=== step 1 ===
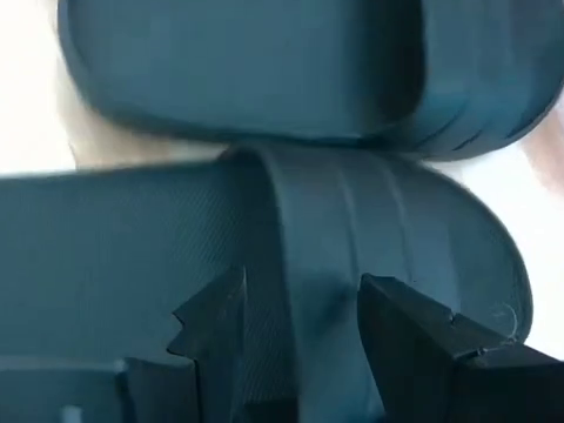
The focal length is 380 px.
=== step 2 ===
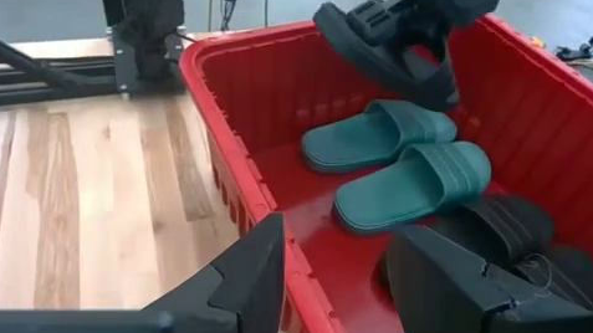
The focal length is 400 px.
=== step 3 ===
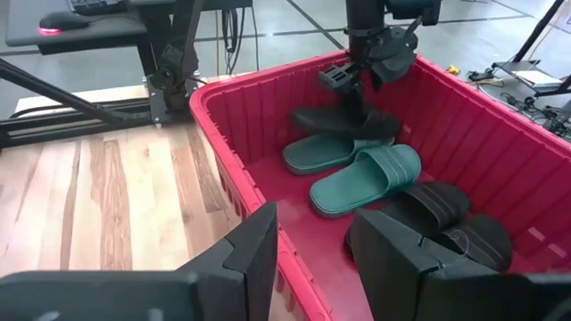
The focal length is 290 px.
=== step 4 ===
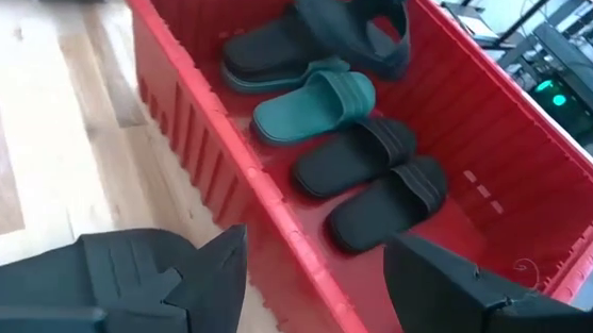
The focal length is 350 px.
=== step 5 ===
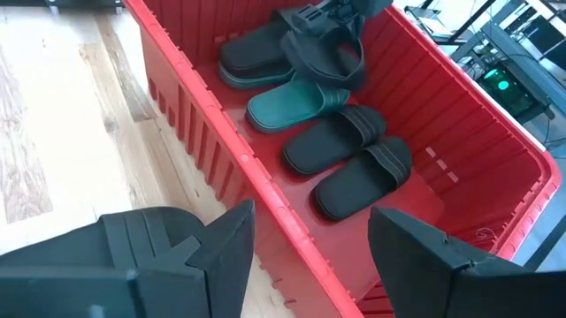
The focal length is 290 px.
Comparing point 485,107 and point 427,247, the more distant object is point 485,107.
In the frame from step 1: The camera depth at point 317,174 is 12.0 cm.
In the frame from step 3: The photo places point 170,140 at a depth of 66.2 cm.
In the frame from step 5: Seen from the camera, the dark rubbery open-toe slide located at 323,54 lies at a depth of 46.6 cm.
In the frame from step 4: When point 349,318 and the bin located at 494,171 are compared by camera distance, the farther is the bin located at 494,171.
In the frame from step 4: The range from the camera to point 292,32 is 58.6 cm.
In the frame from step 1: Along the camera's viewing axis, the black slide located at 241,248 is 13.0 cm out.
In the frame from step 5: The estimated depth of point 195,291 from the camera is 5.2 cm.
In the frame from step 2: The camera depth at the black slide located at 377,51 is 41.3 cm.
